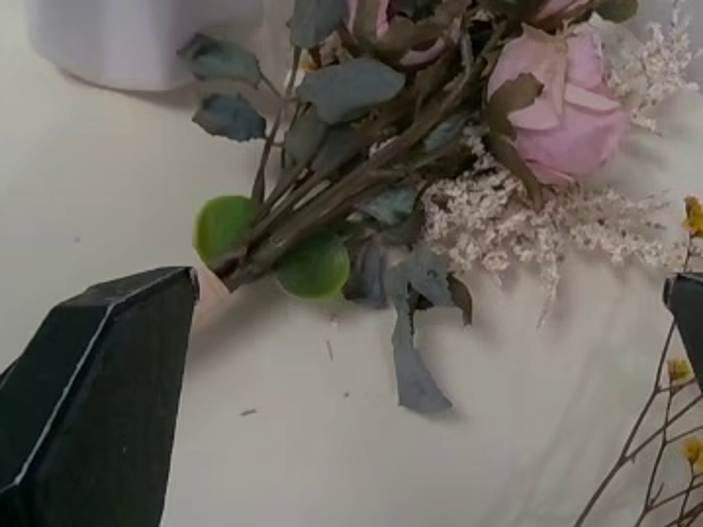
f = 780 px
distance from camera to the spot at pixel 345,247 (millimeters) = 247
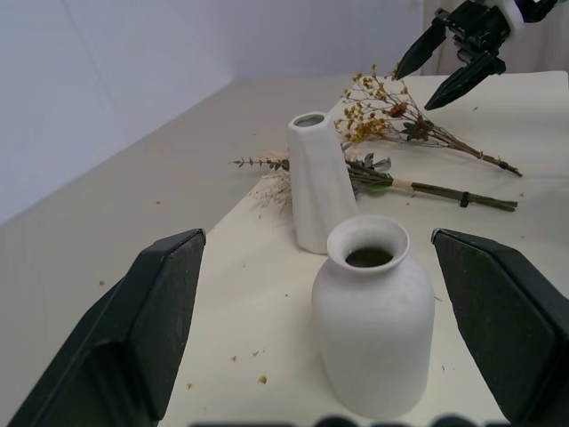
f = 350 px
distance from camera to the spot at pixel 267,216 (millimeters) = 449
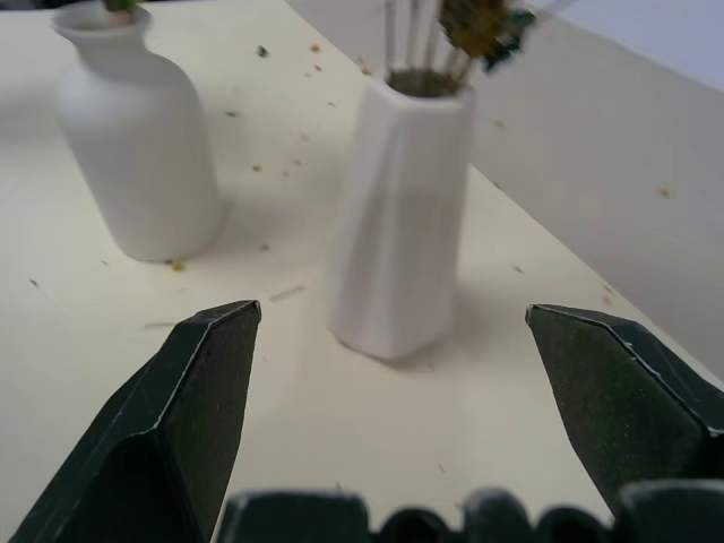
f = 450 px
distance from camera to the spot at pixel 111,68 (millimeters) = 226
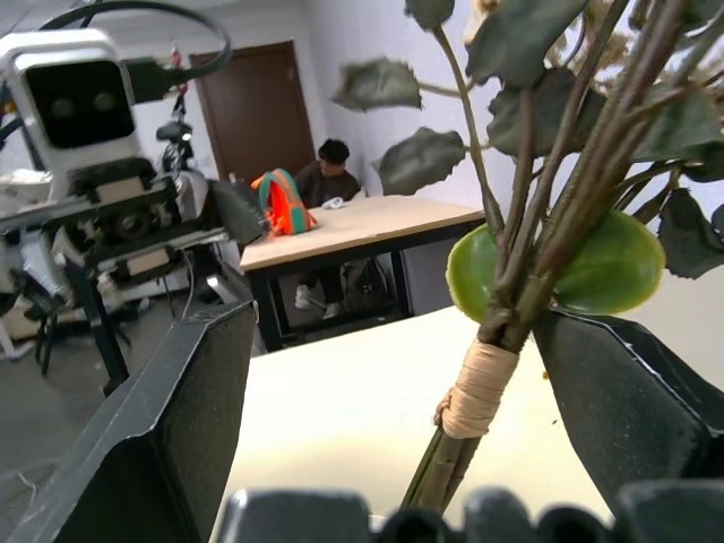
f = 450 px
distance from camera to the spot at pixel 551,329 (millimeters) = 98
